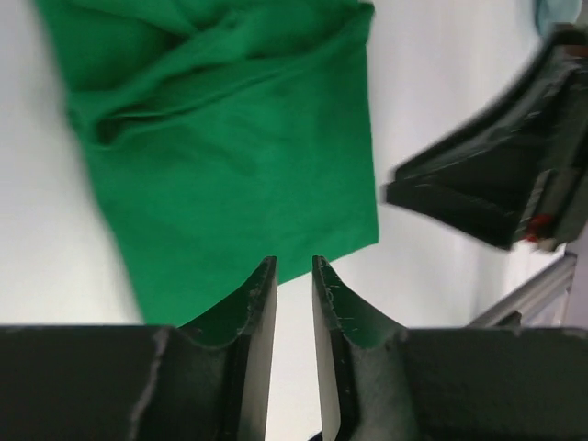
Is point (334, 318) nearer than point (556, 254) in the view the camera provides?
Yes

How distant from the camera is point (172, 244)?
24.0cm

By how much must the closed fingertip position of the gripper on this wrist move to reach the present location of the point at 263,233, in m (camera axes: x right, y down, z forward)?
(-0.024, -0.008, 0.129)

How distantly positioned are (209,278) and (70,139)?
0.126 metres

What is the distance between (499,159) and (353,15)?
0.542 feet

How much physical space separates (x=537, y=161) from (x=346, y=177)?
15.7cm

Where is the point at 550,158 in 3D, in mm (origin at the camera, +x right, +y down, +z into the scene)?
(121, -30, 169)

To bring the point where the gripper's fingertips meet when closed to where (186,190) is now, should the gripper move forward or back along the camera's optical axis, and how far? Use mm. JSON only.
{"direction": "forward", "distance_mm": 88}

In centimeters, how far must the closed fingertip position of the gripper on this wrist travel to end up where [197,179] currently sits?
12.0

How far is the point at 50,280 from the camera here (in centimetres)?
20.9

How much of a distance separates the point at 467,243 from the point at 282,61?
0.345m

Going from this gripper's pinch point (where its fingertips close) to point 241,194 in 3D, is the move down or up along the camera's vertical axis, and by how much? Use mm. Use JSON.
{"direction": "up", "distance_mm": 37}

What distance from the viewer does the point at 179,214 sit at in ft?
0.781

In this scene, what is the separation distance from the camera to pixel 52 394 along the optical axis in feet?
0.099

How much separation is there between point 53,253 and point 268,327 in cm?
16.9

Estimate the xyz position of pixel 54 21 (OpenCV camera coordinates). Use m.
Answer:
(-0.122, -0.100, 0.179)

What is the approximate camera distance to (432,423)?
29mm

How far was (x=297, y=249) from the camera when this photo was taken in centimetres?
30.1

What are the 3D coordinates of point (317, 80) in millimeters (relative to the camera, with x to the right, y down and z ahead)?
(16, -106, 270)

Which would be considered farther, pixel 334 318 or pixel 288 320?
pixel 288 320

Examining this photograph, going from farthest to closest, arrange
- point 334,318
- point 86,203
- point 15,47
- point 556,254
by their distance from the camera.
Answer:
1. point 556,254
2. point 86,203
3. point 15,47
4. point 334,318

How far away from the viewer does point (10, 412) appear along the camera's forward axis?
0.030 metres

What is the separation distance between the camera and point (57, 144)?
0.195 metres

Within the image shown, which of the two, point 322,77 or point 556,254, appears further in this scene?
point 556,254

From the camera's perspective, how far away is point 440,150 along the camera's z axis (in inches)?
8.40

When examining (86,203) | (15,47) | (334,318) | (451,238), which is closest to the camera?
(334,318)

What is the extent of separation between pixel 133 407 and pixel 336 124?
28.2 centimetres
